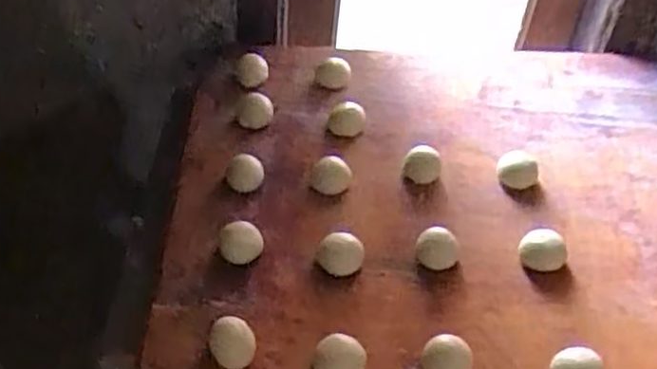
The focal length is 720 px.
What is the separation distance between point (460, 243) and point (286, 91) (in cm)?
24.6

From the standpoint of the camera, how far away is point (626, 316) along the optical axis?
1.790ft

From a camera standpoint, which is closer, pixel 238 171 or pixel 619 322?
pixel 619 322

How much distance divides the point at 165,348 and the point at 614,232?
0.37 metres

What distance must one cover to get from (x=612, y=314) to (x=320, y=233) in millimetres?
223

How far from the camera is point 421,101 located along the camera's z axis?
2.320 ft

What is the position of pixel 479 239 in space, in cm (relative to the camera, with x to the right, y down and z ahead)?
(12.2, 4.5, 59.5)

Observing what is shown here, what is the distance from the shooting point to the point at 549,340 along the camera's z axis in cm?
52.7

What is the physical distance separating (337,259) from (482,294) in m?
0.11

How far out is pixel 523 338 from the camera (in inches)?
20.79

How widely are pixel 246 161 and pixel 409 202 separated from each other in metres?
0.14

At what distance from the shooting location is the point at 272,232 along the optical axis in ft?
1.90

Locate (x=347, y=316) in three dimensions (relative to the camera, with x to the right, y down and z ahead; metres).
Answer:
(0.013, 0.097, 0.528)

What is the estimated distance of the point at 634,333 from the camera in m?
0.54

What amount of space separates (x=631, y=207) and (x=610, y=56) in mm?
247

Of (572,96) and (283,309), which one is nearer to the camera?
(283,309)

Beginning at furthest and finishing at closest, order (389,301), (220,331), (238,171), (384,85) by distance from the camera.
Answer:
(384,85) → (238,171) → (389,301) → (220,331)

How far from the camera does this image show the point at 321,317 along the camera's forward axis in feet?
1.73

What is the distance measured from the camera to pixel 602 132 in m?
0.70

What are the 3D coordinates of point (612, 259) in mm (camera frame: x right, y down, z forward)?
(219, 59, 580)

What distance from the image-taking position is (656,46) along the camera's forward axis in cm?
82.1

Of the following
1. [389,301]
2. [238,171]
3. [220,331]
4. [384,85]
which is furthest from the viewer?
[384,85]
